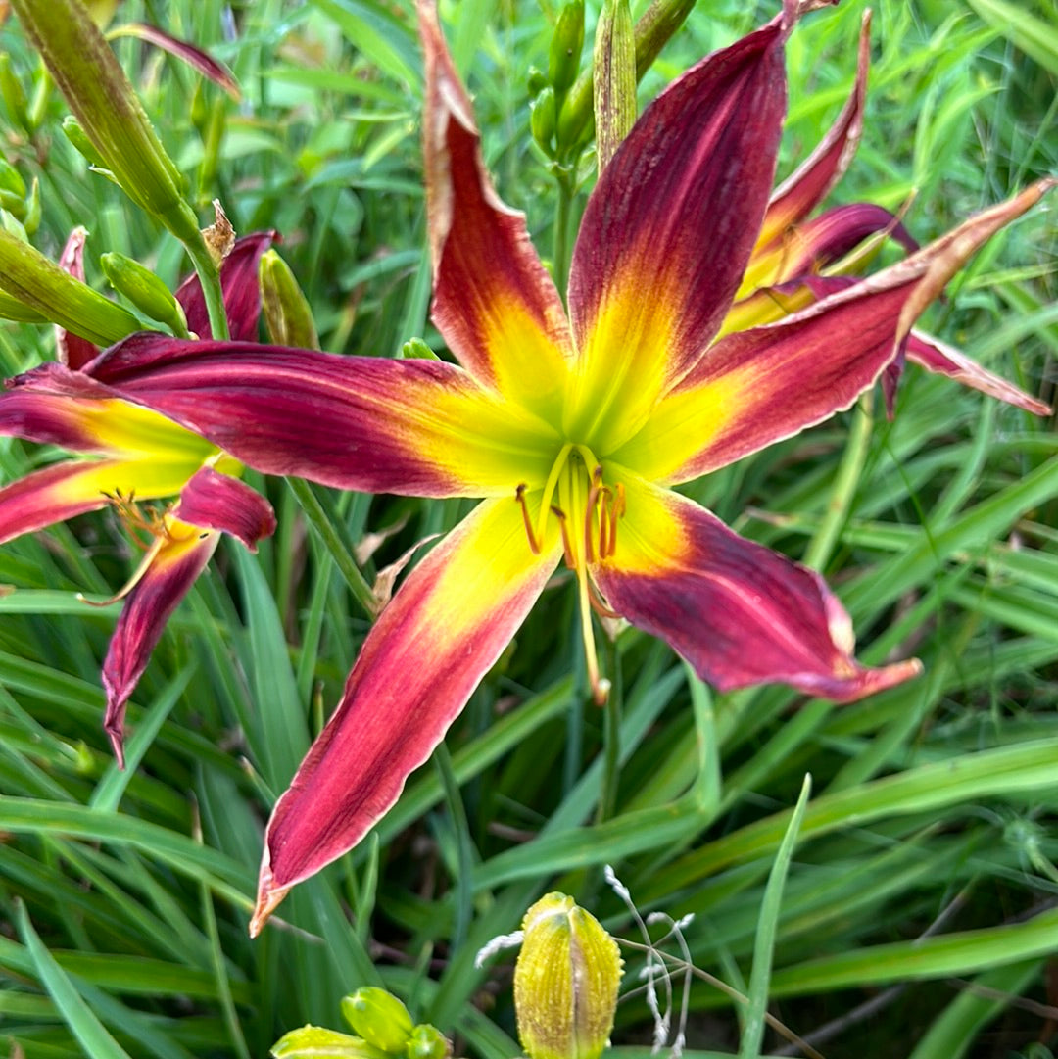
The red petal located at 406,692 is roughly 2.1 cm across.
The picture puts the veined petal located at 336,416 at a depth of 27.2 cm.
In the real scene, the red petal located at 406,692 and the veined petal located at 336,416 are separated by 5.3 cm, point to point.
